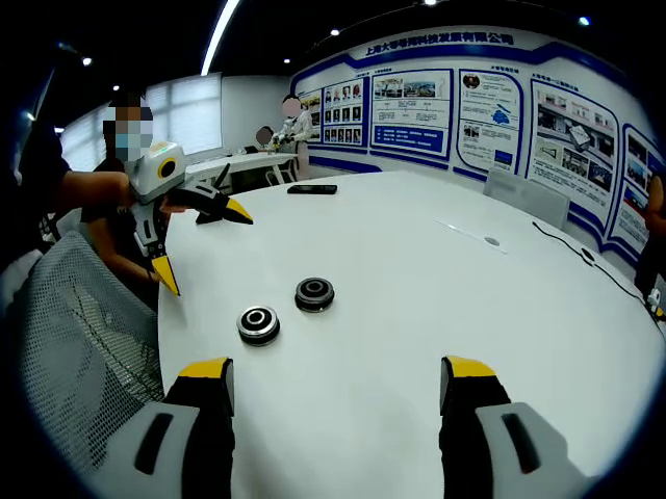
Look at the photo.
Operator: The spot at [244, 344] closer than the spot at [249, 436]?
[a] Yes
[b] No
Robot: [b] No
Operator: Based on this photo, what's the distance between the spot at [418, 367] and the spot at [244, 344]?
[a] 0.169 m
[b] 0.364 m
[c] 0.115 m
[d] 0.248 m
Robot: [a] 0.169 m
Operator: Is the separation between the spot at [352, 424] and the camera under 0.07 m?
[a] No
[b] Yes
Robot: [a] No
